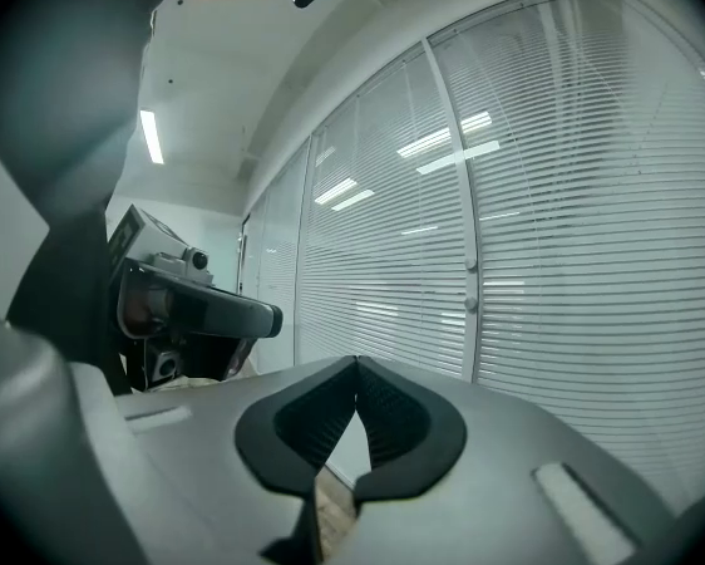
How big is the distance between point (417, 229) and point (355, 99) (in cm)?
100.8

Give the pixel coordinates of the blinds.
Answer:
(563,244)

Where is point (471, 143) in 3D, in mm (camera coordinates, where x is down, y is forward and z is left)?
(-401, 410, -342)

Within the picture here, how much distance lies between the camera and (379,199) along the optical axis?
701 millimetres

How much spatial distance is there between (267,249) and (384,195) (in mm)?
1458

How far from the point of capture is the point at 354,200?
81.9 centimetres

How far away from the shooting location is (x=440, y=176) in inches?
19.97

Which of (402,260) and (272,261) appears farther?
(272,261)

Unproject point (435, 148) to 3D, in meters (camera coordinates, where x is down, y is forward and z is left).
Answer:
(-0.445, 0.512, -0.276)

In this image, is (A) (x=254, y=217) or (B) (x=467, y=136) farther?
(A) (x=254, y=217)

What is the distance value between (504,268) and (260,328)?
0.488 m

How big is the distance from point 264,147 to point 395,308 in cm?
335.1

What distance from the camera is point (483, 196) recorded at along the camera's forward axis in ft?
1.317

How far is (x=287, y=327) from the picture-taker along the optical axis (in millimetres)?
1280

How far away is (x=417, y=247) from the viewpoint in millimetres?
574

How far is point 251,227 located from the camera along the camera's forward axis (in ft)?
8.787

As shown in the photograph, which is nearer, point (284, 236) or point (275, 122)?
point (284, 236)

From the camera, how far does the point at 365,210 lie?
2.486 ft
